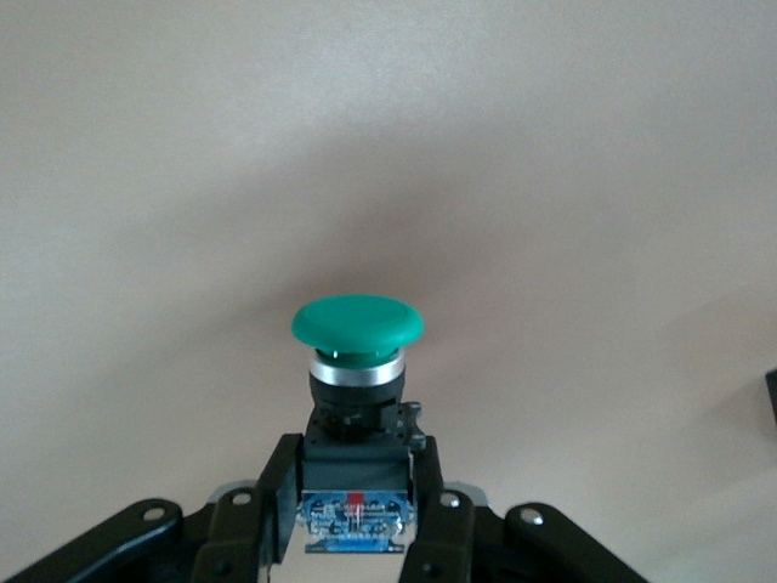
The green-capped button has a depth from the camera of 5.3 in.
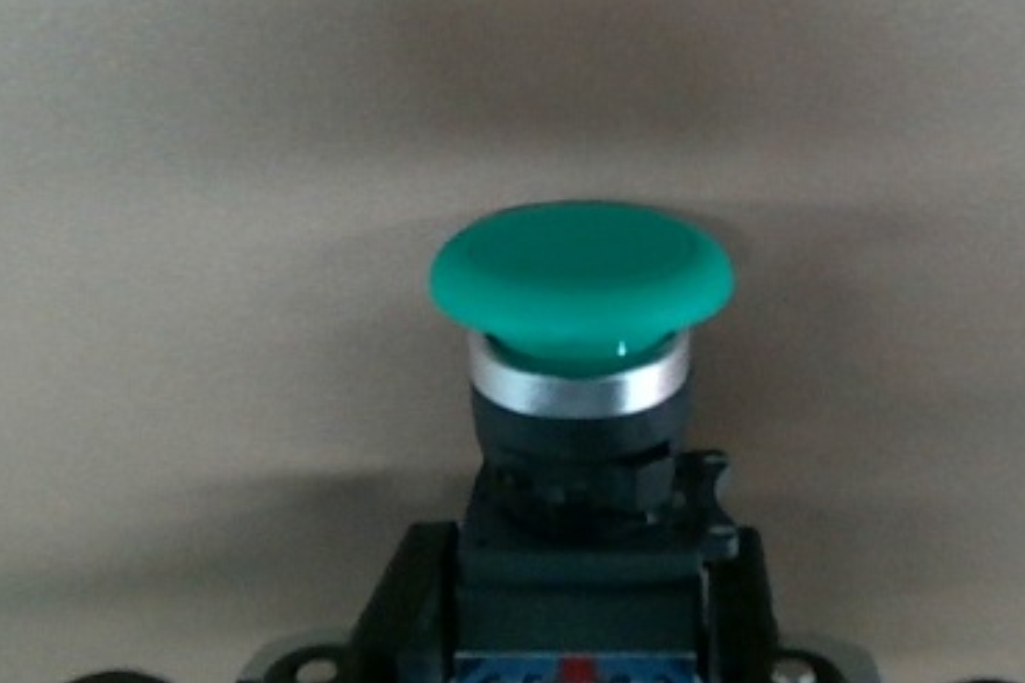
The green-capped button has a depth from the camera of 5.3 in.
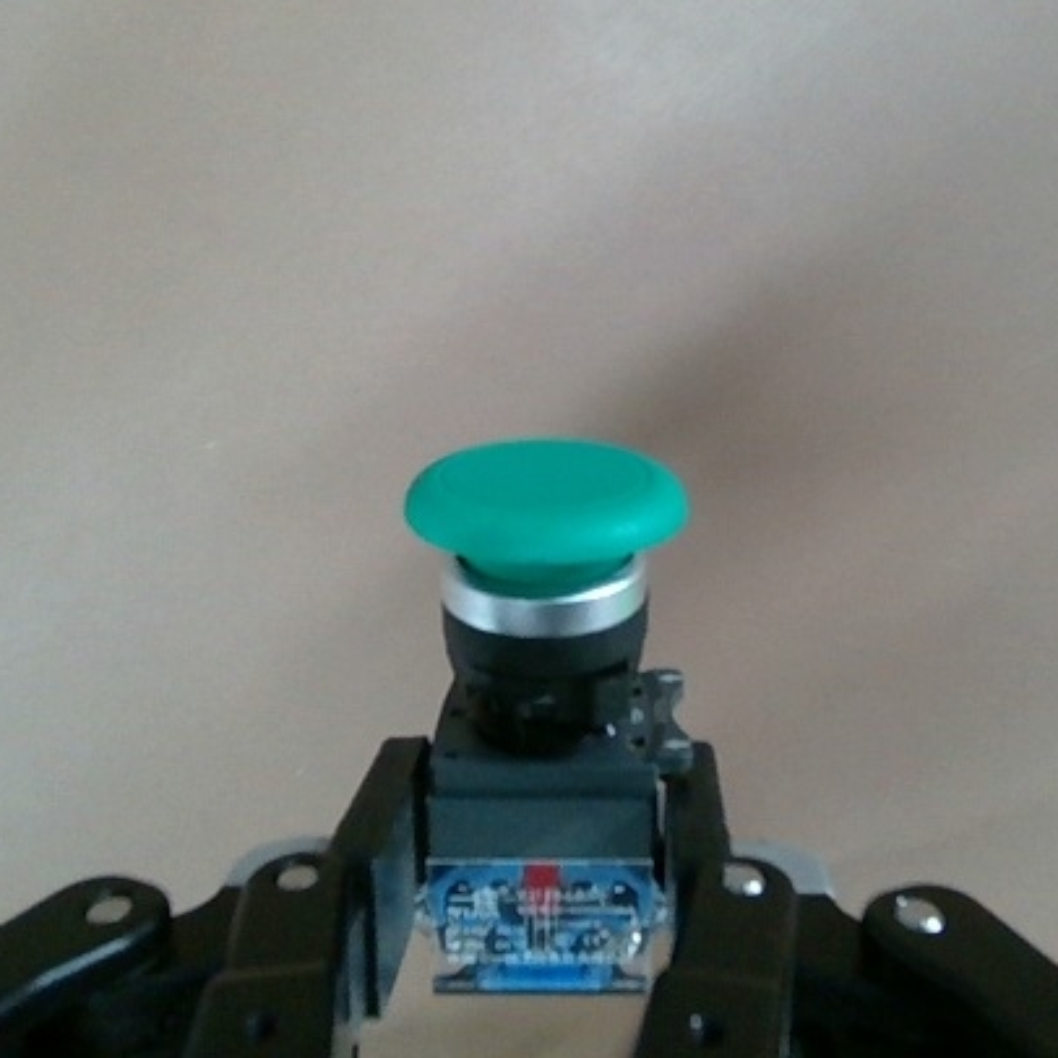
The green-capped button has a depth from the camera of 5.3 in.
